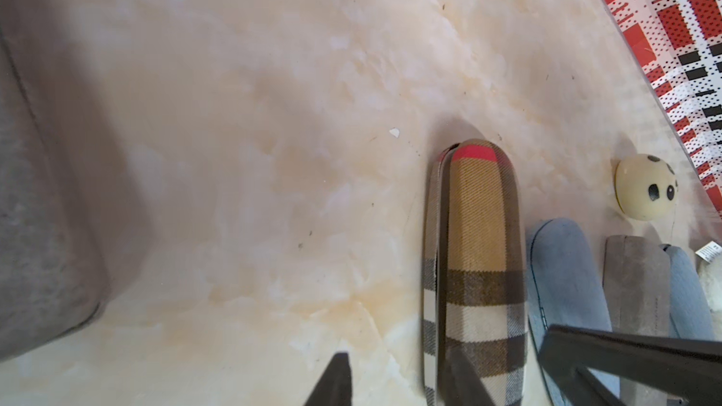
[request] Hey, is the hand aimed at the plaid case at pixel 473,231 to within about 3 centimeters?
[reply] No.
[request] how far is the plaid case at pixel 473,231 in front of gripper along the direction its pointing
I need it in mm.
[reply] 85
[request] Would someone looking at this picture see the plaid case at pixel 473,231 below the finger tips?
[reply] No.
